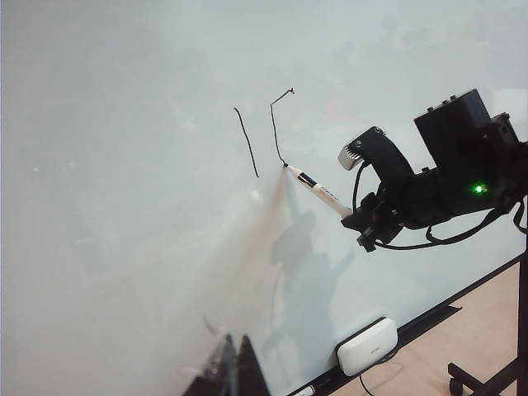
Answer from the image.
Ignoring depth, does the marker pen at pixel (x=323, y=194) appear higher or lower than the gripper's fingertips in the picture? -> higher
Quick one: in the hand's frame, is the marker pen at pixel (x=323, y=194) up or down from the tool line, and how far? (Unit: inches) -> down: 6.7 in
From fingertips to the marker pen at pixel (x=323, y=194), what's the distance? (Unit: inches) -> 17.5 in
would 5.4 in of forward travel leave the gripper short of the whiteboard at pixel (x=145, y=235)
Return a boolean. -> true
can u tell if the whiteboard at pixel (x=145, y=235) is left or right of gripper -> left
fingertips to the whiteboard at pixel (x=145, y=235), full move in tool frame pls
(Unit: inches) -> left: 6.2 in / down: 7.9 in / forward: 13.4 in
